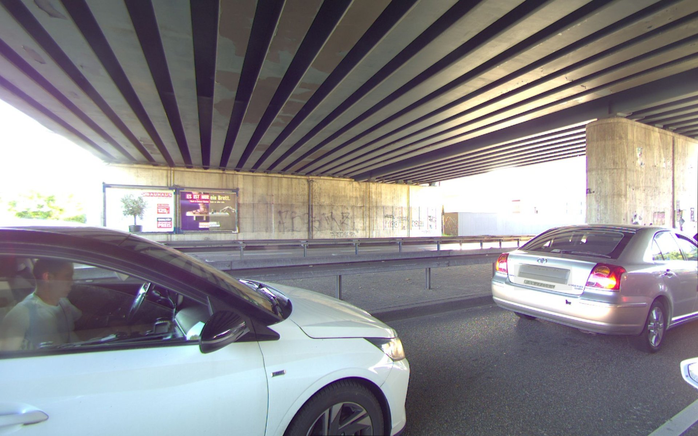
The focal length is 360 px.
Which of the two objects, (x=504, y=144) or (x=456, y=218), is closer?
(x=504, y=144)

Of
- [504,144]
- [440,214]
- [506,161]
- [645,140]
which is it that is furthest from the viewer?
[440,214]

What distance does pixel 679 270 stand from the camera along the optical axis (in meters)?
4.63

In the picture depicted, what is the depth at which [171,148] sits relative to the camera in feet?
62.8

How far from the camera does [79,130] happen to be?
15.2 m

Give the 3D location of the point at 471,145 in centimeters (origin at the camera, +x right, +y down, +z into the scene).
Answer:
(652, -392, 1949)

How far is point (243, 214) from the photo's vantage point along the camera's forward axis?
82.2 feet

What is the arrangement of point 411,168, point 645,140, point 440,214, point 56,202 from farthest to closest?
point 56,202, point 440,214, point 411,168, point 645,140

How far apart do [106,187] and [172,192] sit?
3.46m

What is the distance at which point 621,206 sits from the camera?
12.2 m

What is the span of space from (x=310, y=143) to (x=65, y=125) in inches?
420

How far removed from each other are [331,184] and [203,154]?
31.4 feet

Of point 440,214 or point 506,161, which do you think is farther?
point 440,214

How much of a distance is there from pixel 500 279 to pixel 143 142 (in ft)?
59.5

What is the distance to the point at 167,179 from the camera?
74.4 ft

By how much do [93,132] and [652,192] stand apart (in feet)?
74.5

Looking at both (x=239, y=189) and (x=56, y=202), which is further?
(x=56, y=202)

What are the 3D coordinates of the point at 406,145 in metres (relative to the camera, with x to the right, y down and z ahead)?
(2.91, -3.76, 18.77)

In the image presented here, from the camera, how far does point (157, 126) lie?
14599 mm

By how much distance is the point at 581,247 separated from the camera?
436 cm

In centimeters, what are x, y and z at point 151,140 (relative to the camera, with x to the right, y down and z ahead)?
(-1088, -417, 1947)

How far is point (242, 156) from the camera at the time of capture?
25.6m

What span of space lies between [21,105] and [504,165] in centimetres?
2635
